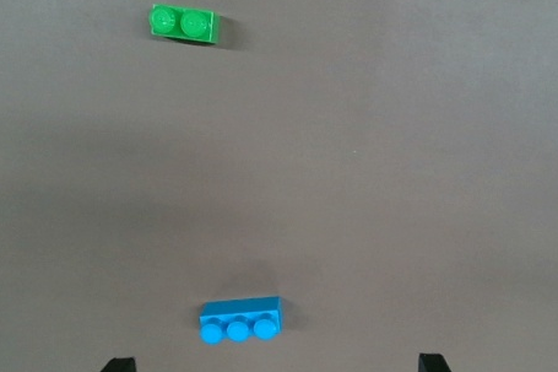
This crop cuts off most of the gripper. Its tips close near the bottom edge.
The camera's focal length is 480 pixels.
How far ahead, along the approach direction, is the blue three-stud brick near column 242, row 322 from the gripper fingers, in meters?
0.395 meters

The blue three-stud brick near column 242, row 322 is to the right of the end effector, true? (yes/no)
no

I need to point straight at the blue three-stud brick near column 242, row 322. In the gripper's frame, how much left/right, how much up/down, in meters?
left 0.072 meters, down 0.138 meters

